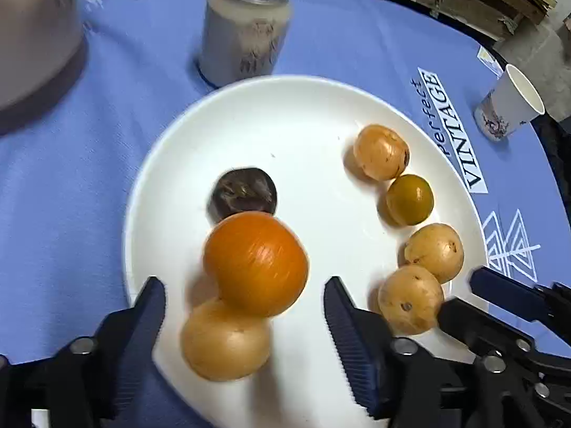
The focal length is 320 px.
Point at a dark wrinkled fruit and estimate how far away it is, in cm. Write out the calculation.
Pixel: (243, 194)
Opposite edges: (209, 198), (275, 188)
Size in pixels = √((275 - 209)² + (198 - 188)²) = 67 px
Physical size ≈ 4.0 cm
Depth = focal length × physical size / size in pixels = 320 × 4.0 / 67 = 19.1 cm
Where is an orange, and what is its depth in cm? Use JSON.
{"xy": [255, 262], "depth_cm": 12.8}
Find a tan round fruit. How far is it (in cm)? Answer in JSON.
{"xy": [225, 339], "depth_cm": 14.2}
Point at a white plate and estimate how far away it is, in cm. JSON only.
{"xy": [296, 105], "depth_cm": 23.6}
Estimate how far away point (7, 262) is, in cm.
16.8
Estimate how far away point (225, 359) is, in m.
0.141
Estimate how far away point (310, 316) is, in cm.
18.7
